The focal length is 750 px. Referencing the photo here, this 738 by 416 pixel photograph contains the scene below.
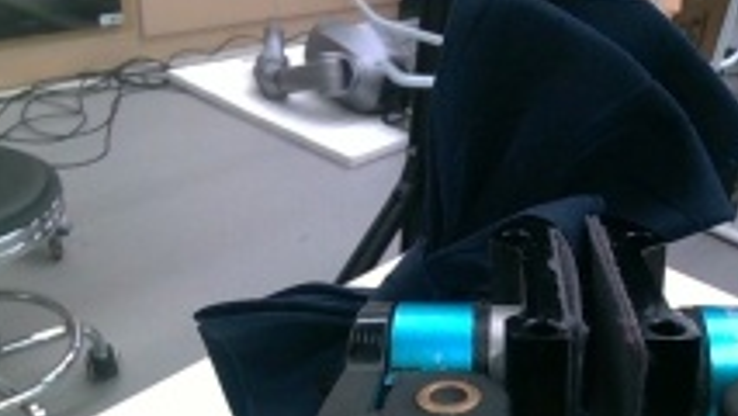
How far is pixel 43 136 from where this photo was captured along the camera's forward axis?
2263 mm

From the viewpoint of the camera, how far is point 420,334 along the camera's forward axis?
8.5cm

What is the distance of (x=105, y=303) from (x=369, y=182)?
794 millimetres

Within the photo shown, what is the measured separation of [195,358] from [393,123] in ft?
3.826

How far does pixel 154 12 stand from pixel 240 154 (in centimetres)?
81.3

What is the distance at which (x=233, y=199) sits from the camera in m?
2.003

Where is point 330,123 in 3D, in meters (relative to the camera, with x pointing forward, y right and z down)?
(2.380, -0.105, -0.258)

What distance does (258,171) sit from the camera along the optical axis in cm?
215.5

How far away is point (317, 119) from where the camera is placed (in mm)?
2409

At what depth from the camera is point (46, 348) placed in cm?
138.6

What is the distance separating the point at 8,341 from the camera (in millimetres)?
1400

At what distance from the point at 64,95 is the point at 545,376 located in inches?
104.70

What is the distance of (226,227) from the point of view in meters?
1.885

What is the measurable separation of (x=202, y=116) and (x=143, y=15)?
0.509 metres

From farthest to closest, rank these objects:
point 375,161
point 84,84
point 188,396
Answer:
point 84,84 → point 375,161 → point 188,396

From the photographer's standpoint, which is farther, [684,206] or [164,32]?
[164,32]

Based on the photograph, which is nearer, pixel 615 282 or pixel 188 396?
pixel 615 282

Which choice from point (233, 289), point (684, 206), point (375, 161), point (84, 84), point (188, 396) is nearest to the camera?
point (684, 206)

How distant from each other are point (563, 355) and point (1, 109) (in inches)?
101.97

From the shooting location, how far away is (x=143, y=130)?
2.355m

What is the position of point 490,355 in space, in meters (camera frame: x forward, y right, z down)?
(0.082, 0.014, 0.016)

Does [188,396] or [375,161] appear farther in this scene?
[375,161]

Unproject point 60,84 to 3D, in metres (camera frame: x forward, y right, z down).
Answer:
(2.612, -0.960, -0.386)
